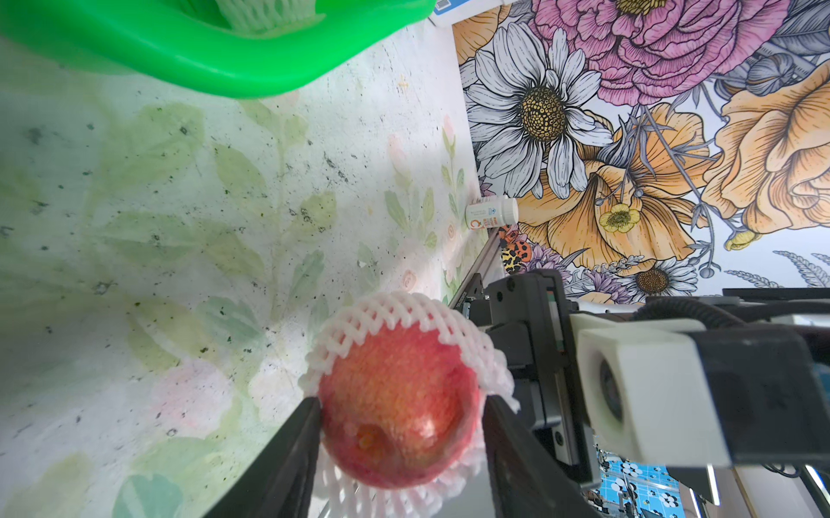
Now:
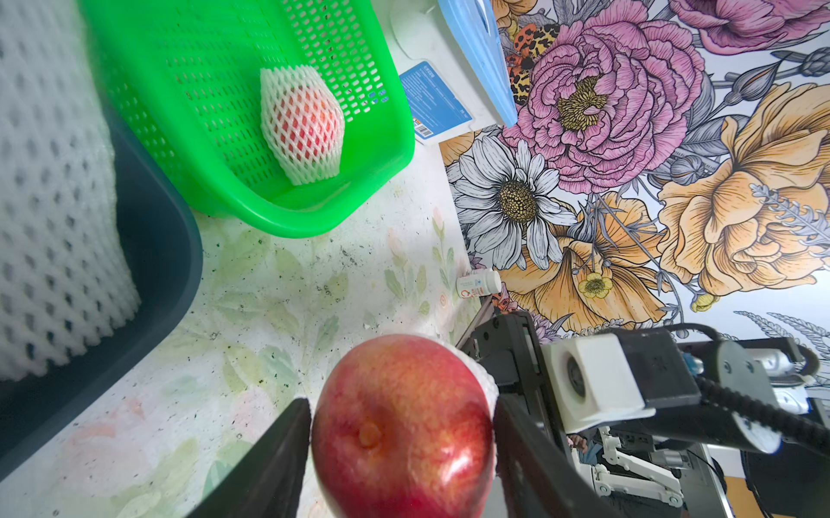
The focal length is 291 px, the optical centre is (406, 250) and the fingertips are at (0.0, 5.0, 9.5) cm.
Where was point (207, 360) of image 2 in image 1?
[93, 328]
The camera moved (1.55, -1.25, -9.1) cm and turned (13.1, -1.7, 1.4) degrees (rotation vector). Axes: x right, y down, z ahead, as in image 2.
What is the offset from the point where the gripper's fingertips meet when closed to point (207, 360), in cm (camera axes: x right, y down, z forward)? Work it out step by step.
Same point in image 1: (93, 328)
Lens distortion: small
Without the rotation = (93, 328) rotated by (-13.1, 1.7, -1.4) degrees = (85, 410)
Parallax in x = 85 - 207 = -122 px
Pixels from centre = 85 - 406 = -321 px
Depth = (focal length * move right - pixels from centre * move ahead) / parallax = (291 * 1.55 - (-321) * (-9.1)) / (-122) = (451.05 - 2921.1) / (-122) = -2470.05 / (-122) = 20.2 cm
Right of the camera ~ -13.8 cm
Down from the camera ~ 7.1 cm
Offset = (right, down, depth) - fingertips = (-13.8, 7.1, 20.2) - (0.0, 5.0, 9.5) = (-13.8, 2.1, 10.7) cm
Is that point where the fingertips would close? no
